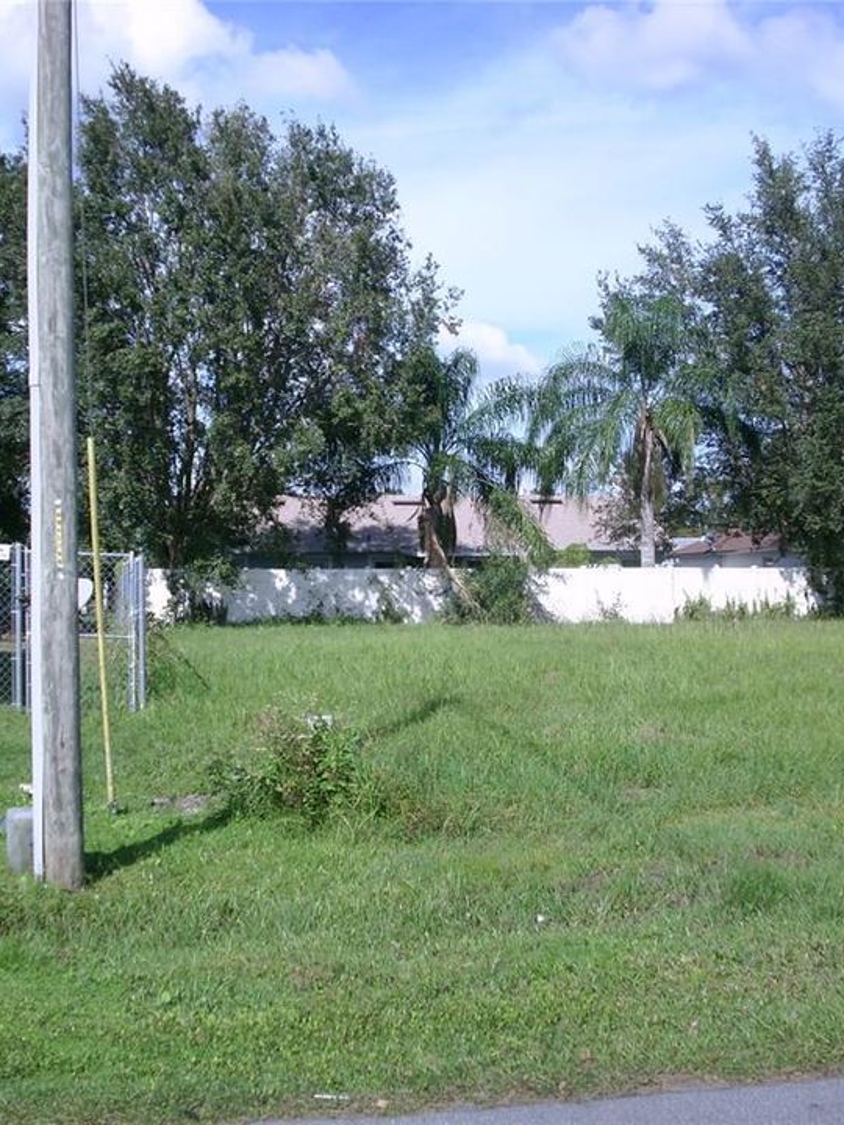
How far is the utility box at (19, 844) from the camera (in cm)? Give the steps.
Opposite edges: (17, 806), (17, 874)
Physical size ≈ 38.1 cm
Size in pixels = 874 − 806 = 68 px
Focal length ≈ 1310 px
Distance from the camera = focal length × physical size ÷ size in pixels = 1310 × 38.1 ÷ 68 = 734.0 cm
